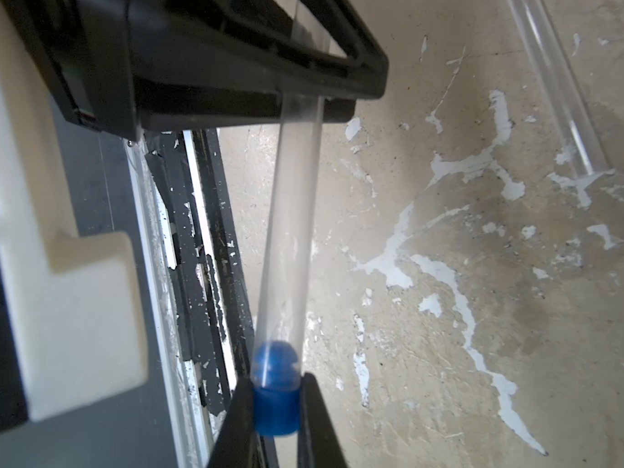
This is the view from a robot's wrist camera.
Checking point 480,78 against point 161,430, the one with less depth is point 480,78.
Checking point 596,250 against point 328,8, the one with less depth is point 328,8.
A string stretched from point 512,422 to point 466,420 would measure 0.03 m.
